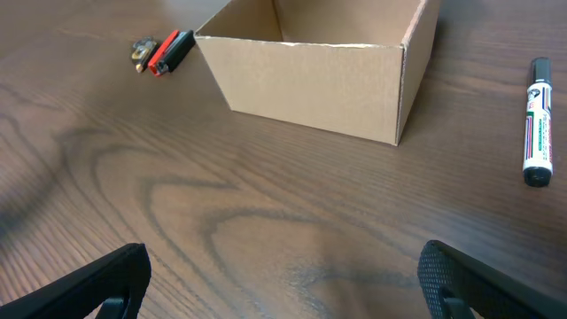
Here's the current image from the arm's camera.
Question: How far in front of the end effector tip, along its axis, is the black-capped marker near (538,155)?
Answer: about 4.5 inches

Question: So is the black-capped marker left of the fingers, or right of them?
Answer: right

